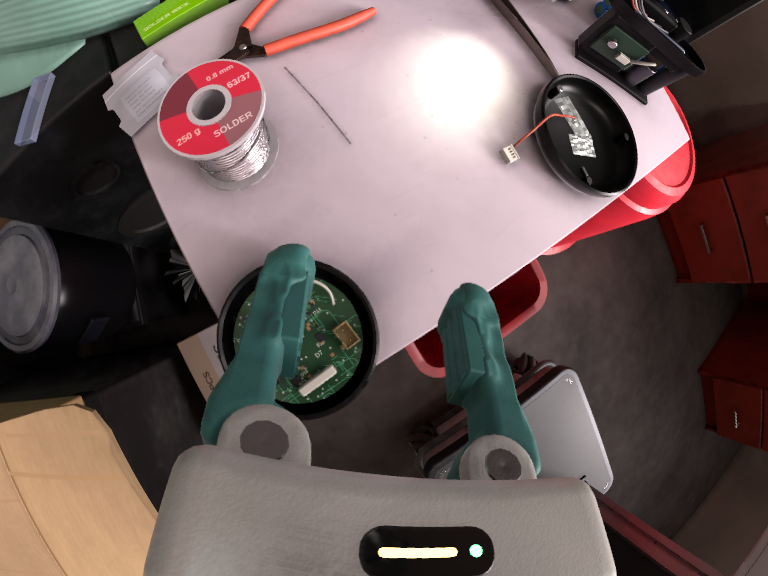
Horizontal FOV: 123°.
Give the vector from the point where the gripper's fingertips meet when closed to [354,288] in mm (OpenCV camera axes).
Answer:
(-13, -1, 52)

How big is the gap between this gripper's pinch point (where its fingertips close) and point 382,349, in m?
0.082

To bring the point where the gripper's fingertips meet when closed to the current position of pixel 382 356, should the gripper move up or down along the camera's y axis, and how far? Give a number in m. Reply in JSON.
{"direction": "down", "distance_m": 0.037}

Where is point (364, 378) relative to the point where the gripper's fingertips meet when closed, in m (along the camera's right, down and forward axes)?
(-0.009, 0.044, 0.053)

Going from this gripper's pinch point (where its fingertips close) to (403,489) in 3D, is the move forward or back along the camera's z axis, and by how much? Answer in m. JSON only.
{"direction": "back", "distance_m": 0.078}

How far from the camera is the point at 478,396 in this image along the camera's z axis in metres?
0.091

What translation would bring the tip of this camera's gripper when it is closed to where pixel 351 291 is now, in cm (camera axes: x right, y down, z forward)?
(-1.6, 0.0, 6.5)

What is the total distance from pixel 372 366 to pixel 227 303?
7.9 centimetres

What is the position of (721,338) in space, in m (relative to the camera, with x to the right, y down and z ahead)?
(1.561, 0.234, 1.110)

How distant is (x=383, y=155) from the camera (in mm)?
198

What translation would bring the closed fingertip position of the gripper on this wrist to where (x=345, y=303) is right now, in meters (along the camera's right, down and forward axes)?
(-0.018, 0.006, 0.056)

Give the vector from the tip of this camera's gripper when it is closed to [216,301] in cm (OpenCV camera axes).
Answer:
(-9.2, 0.6, 6.0)

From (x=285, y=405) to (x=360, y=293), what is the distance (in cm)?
7.4

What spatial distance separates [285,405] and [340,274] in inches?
3.05

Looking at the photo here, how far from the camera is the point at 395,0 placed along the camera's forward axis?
0.650 feet

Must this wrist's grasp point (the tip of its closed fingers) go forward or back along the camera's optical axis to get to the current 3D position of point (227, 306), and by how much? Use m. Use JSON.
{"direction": "forward", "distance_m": 0.042}

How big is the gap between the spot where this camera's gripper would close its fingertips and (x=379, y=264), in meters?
0.076

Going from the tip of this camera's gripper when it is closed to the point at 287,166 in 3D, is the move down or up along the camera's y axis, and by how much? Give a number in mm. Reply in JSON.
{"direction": "up", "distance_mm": 70}

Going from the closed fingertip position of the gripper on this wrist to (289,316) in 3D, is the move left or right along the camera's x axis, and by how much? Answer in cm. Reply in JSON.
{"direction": "left", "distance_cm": 2.3}

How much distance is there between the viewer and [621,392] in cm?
100.6
